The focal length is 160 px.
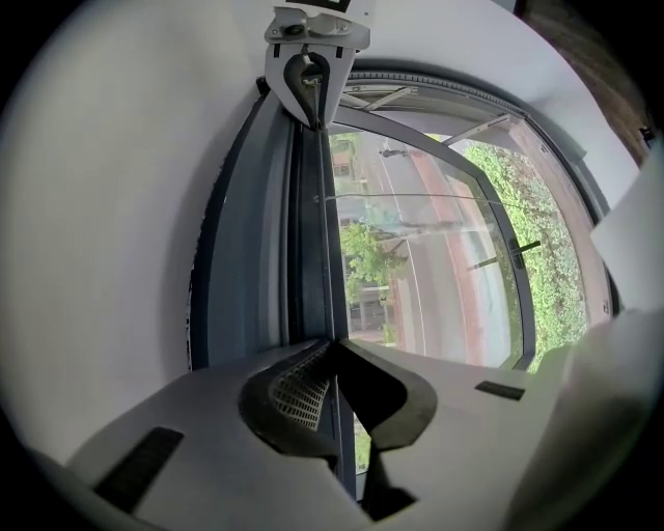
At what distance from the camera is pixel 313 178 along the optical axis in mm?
132

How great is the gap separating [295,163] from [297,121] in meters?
0.07

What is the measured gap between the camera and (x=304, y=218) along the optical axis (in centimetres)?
12.4

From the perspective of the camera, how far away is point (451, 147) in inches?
16.12

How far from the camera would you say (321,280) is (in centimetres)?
11.5

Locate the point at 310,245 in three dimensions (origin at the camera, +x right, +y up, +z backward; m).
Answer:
(-0.016, 0.015, -0.120)

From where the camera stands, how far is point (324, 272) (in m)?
0.12

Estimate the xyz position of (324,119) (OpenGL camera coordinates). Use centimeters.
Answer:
(-0.8, 17.3, -14.7)

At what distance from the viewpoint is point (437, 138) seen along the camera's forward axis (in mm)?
394

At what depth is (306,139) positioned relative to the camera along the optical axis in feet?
0.47

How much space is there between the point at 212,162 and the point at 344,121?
0.37 metres

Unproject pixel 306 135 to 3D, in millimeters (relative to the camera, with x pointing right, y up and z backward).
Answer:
(-28, 145, -145)

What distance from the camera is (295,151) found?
0.14 m

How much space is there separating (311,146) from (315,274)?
5.28 inches

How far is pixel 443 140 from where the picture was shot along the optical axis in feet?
1.30
